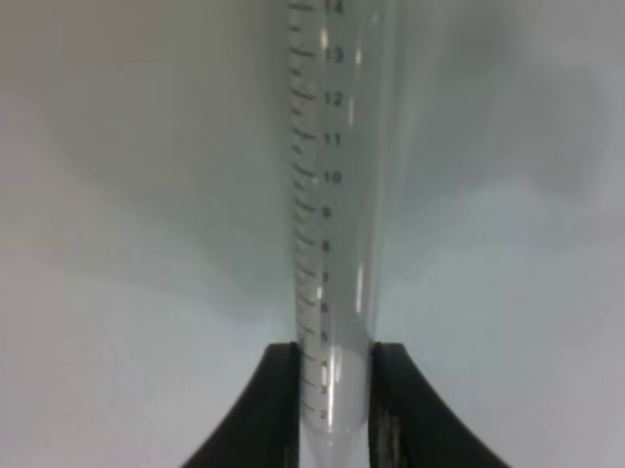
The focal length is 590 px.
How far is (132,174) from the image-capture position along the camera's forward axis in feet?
0.409

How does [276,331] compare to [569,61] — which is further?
[276,331]

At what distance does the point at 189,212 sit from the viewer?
0.128 m

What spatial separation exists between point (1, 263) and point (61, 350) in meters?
0.025

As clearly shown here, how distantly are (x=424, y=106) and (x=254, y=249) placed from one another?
0.155ft

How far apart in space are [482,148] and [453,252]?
24 millimetres

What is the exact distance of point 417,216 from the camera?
0.420ft

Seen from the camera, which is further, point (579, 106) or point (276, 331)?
point (276, 331)

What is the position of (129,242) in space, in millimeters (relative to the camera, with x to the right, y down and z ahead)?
(-41, 2, 132)

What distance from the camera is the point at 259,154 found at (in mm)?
122

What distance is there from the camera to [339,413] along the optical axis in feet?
0.442

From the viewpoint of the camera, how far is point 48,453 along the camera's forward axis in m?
0.159

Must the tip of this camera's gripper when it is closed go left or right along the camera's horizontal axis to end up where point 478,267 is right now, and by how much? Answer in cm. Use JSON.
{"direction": "right", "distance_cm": 3.4}

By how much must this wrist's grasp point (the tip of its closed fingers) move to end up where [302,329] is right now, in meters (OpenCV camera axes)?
(-0.005, -0.009, 0.013)

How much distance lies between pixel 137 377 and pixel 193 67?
3.08 inches

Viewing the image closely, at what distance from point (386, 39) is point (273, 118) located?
0.026 meters

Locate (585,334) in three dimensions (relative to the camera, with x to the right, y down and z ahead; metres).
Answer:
(0.063, 0.023, 0.140)

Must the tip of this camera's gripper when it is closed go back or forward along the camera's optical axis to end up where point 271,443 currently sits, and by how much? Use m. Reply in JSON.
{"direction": "back", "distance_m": 0.038}

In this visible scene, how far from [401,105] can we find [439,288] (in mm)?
43

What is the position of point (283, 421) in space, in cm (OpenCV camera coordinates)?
(-0.5, 2.8, 8.9)

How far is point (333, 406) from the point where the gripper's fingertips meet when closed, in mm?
16

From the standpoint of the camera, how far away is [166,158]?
123mm

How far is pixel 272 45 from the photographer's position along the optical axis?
113 mm

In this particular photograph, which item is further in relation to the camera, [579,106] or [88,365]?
[88,365]

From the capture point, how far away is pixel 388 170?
125 mm
